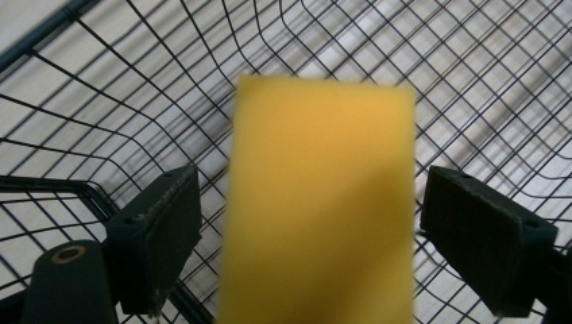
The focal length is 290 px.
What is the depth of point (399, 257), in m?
0.106
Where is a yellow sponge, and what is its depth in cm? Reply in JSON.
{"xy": [319, 245], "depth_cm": 10.5}
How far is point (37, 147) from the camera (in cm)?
9.6
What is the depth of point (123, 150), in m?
0.138
